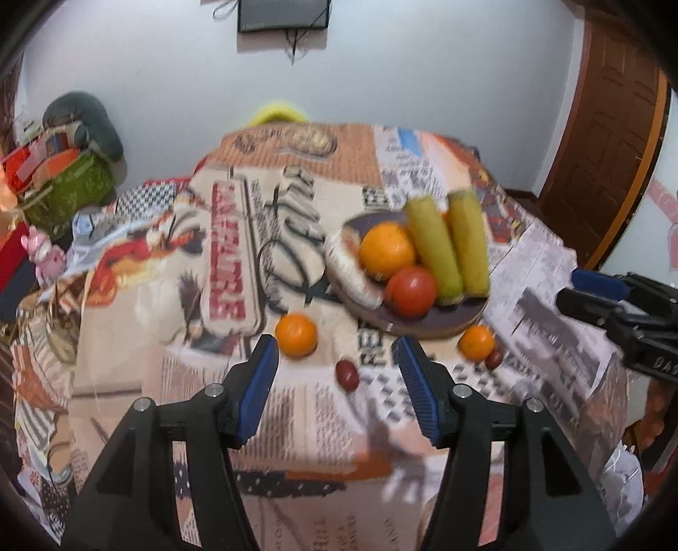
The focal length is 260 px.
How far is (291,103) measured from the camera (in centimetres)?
106.4

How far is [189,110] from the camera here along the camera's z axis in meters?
0.931

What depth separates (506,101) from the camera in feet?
3.839

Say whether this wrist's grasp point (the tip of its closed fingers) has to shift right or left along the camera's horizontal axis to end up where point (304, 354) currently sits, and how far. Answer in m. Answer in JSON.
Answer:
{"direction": "left", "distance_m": 0.031}

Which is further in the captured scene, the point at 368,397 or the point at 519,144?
the point at 519,144

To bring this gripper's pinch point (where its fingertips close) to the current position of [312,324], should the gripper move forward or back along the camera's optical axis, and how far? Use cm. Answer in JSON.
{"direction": "forward", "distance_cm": 8.7}

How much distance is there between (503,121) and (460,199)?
173.8 centimetres

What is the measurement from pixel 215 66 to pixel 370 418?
4.528 feet

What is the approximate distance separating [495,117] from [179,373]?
1.942 m

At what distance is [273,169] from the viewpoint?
1.370 ft

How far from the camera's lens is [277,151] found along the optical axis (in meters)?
0.442

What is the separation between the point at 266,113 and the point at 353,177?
90.9 centimetres

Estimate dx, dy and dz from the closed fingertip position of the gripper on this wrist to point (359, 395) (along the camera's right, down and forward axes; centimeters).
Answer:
(1.6, 6.6, 6.7)

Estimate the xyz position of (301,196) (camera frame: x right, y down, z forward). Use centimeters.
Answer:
(-5.6, -11.3, 37.1)

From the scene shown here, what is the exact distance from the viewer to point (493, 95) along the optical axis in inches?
44.72

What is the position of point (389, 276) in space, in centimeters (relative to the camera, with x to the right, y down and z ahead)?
(5.1, 0.3, 26.1)

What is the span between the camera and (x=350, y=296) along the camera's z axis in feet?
0.821

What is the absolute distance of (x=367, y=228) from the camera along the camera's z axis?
0.329 meters

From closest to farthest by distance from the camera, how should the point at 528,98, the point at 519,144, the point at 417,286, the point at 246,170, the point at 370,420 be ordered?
the point at 370,420
the point at 417,286
the point at 246,170
the point at 528,98
the point at 519,144

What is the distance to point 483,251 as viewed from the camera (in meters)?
0.233

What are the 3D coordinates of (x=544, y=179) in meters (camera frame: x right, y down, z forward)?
(1.765, -0.802, 1.616)

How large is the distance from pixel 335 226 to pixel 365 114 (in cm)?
113.4

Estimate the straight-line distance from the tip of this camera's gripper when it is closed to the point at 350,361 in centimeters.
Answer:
8.8

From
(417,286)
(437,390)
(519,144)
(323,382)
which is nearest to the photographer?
(437,390)

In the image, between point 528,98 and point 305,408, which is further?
point 528,98

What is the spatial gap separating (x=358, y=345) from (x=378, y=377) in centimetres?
3.5

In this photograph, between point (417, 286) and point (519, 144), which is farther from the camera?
point (519, 144)
